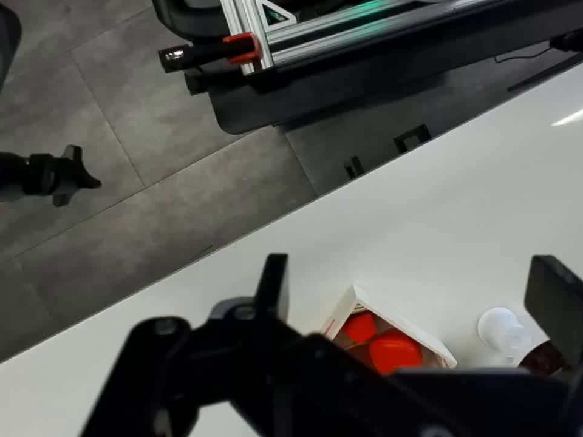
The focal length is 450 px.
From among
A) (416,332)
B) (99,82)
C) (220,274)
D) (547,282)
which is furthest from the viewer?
(99,82)

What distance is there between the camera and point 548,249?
51.0cm

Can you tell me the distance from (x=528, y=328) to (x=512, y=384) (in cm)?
50.2

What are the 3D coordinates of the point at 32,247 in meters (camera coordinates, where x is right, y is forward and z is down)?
(-0.814, 1.468, 0.093)

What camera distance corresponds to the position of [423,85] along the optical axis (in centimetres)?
132.8

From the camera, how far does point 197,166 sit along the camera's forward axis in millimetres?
1406

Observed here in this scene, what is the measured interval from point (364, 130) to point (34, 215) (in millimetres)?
1066

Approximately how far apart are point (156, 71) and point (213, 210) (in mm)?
456

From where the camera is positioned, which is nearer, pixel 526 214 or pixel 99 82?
pixel 526 214

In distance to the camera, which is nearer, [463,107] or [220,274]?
[220,274]

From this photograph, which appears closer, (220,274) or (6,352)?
(220,274)

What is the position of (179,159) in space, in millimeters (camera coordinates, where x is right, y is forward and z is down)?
(-345, 1409, -182)

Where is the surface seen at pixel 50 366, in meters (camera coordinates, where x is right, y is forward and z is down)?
(-0.291, 0.562, 0.180)

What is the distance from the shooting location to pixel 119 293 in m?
1.45

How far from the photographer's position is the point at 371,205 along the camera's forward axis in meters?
0.52

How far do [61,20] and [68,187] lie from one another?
133.3 cm

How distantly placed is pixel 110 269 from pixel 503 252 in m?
1.25

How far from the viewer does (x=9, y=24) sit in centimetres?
18.8

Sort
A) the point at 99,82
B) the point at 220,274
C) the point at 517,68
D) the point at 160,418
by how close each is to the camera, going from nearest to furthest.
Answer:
the point at 160,418, the point at 220,274, the point at 517,68, the point at 99,82

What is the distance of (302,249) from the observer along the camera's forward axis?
20.76 inches

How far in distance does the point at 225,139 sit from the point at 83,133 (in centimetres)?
43.8

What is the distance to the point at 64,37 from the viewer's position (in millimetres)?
1396

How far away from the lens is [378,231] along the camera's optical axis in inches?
20.45
